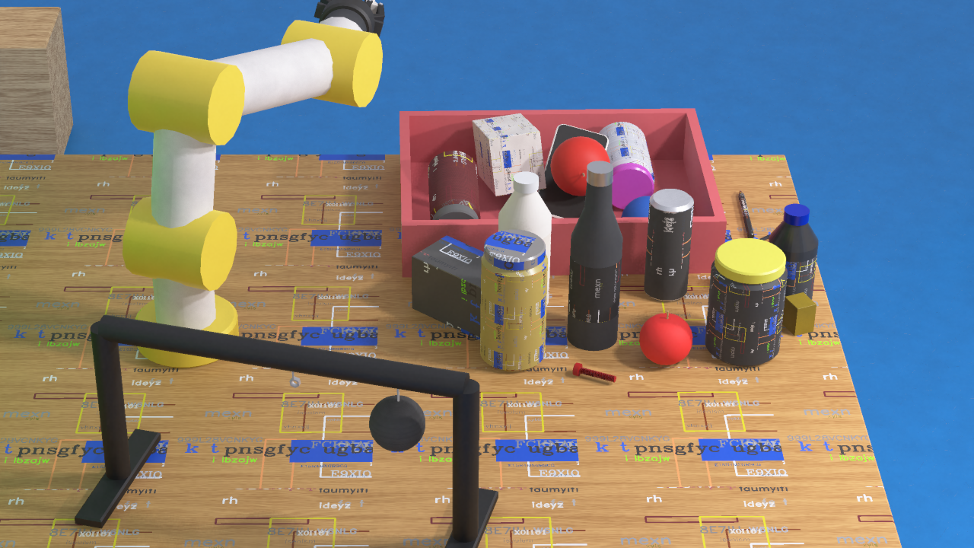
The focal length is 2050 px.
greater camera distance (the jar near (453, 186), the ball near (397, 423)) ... the jar
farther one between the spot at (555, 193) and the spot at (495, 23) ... the spot at (495, 23)
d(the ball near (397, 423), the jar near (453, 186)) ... 0.59 m
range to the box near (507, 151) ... 2.63 m
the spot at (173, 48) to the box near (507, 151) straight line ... 2.14 m
